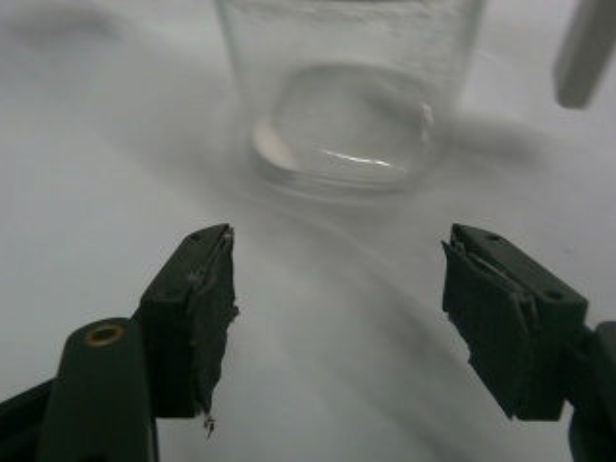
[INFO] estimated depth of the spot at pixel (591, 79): 12.3cm.
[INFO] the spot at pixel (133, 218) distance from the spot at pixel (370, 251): 8.6cm.
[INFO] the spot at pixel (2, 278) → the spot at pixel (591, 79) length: 19.8cm.
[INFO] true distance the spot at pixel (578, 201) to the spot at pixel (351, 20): 14.0cm.
